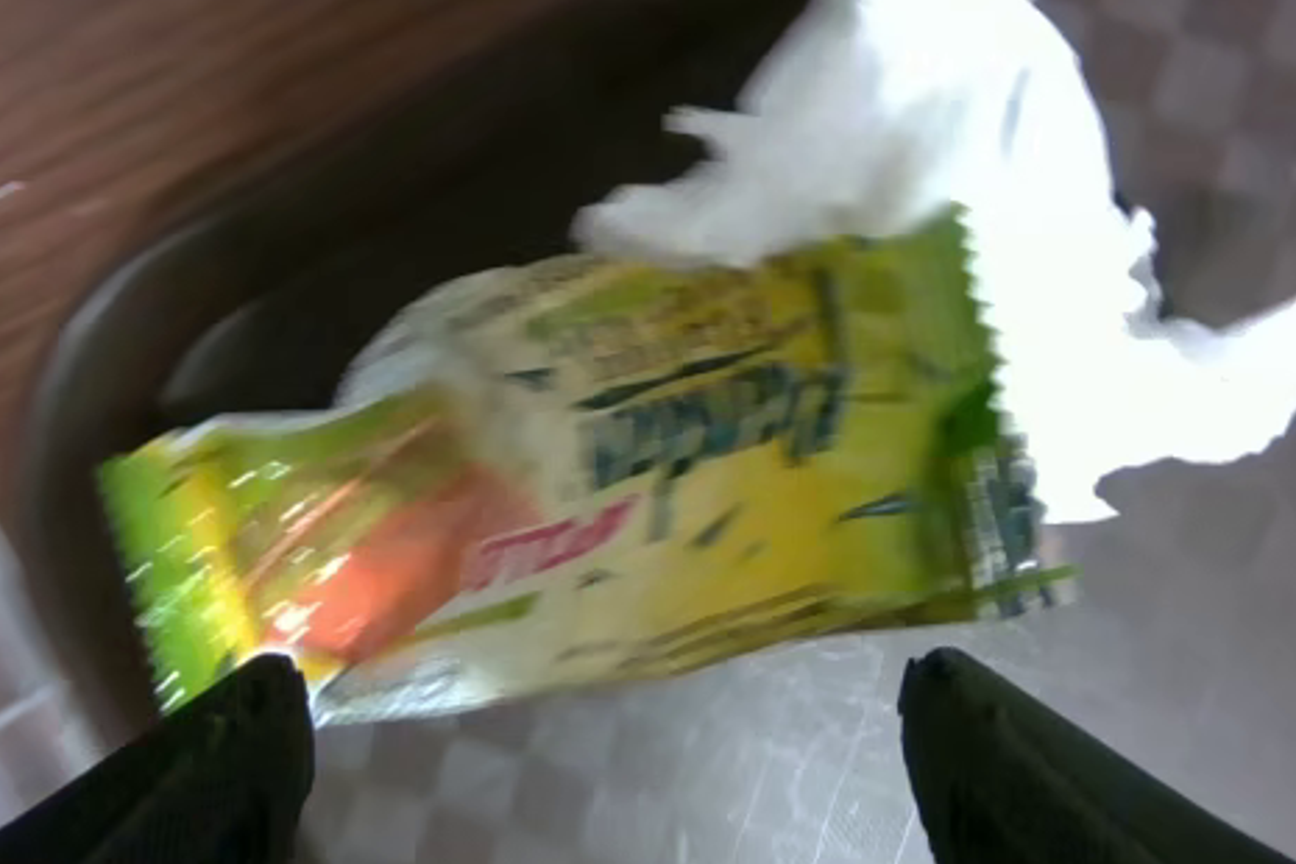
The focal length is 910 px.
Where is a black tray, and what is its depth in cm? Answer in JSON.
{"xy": [224, 324], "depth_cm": 14.1}
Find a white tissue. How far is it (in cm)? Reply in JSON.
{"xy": [918, 110], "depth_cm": 10.0}
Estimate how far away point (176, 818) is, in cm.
6.8
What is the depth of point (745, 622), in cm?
9.4
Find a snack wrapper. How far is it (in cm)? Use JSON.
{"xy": [689, 475], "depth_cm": 9.9}
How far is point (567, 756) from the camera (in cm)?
14.1
